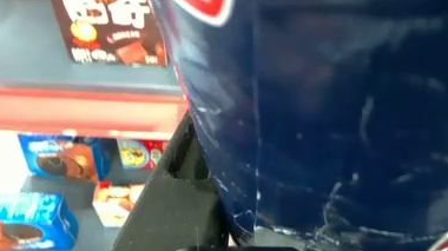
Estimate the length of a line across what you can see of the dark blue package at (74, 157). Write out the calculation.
Real span ≈ 14.2 cm
Edges: (23, 154), (108, 160)
Span in the image = √((108 − 23)² + (160 − 154)²) = 85 px
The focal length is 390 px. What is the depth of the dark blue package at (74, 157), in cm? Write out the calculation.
Distance from the camera = focal length × real span / span in the image = 390 × 14.2 / 85 = 65.2 cm
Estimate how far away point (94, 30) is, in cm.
33.4
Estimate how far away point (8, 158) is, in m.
0.68
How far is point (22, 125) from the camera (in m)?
0.34
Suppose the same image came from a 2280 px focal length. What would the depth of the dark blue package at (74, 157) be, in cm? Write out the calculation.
Distance from the camera = focal length × real span / span in the image = 2280 × 14.2 / 85 = 380.9 cm
